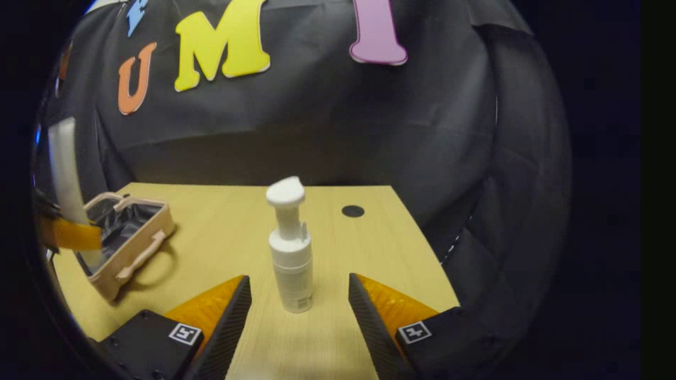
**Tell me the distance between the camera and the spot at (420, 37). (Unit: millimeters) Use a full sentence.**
The image puts the spot at (420, 37) at a depth of 525 millimeters.

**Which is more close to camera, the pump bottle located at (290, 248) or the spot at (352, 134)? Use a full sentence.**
The pump bottle located at (290, 248) and the spot at (352, 134) differ in depth, and the closer of them is the pump bottle located at (290, 248).

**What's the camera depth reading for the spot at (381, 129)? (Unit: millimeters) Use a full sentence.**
The spot at (381, 129) lies at roughly 651 millimeters from the camera.

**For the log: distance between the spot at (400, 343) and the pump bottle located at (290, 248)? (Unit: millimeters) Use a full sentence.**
The spot at (400, 343) and the pump bottle located at (290, 248) sit about 146 millimeters from each other.

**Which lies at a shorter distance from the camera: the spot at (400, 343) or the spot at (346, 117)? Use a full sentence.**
Weighing the spot at (400, 343) against the spot at (346, 117) for camera distance, the nearer is the spot at (400, 343).

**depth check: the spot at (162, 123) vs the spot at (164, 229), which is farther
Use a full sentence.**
Depth comparison of the spot at (162, 123) and the spot at (164, 229): the farther is the spot at (162, 123).

